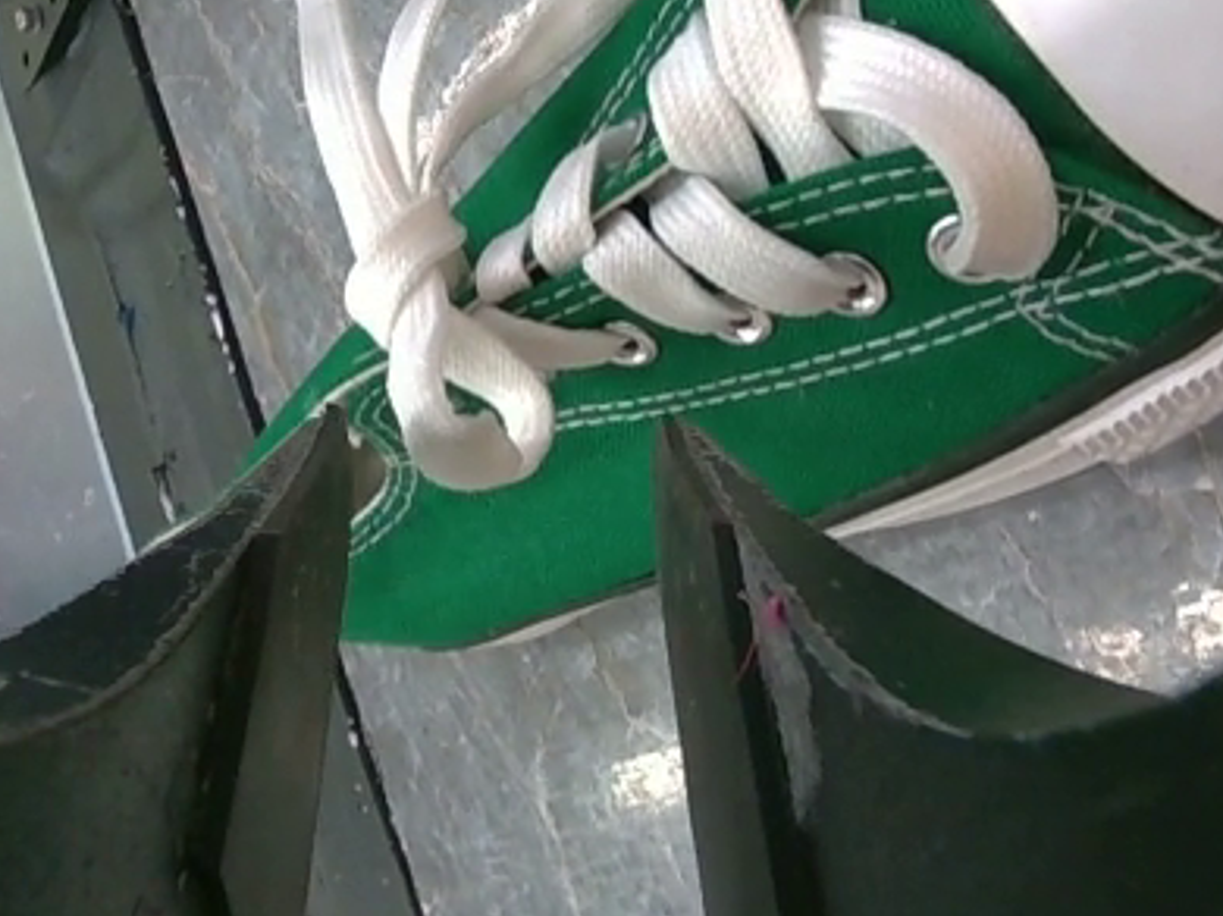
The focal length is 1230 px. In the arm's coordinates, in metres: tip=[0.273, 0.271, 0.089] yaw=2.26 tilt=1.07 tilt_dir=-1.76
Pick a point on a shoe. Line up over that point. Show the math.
Shoe: at (973, 149)
Going straight down, the gripper lands at: (706, 402)
Offset right in the image ≈ 0.046 m
Offset up in the image ≈ 0.036 m
Image right, in the arm's axes = (cos(yaw), sin(yaw)) = (cos(2.26), sin(2.26)) = (-0.636, 0.772)
Image up, in the arm's axes = (-sin(yaw), cos(yaw)) = (-0.772, -0.636)
Move = offset right × image right + offset up × image up = 0.046 × (-0.636, 0.772) + 0.036 × (-0.772, -0.636) = (-0.057, 0.013) m
New position = tip + move = (0.273, 0.271) + (-0.057, 0.013) = (0.216, 0.284) m
Length of the move = √((-0.057)² + 0.013²) = 0.058 m
Lined up before moving (within 0.02 m)? 0.058 ≥ 0.02, so no
